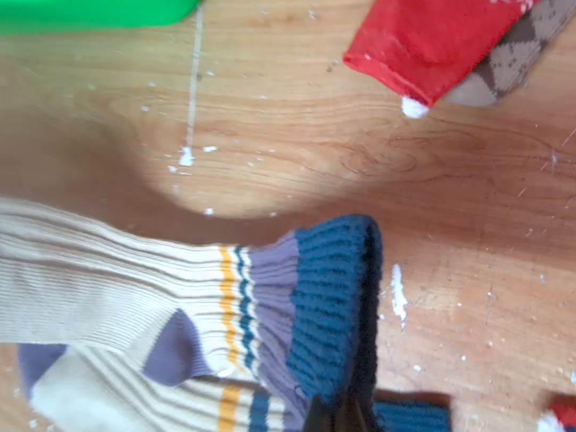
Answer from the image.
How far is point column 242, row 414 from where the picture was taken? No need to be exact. ~23 cm
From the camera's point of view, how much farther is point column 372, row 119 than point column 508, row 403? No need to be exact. ~4 cm
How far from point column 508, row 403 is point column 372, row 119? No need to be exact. ~16 cm
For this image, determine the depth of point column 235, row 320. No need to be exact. ~22 cm
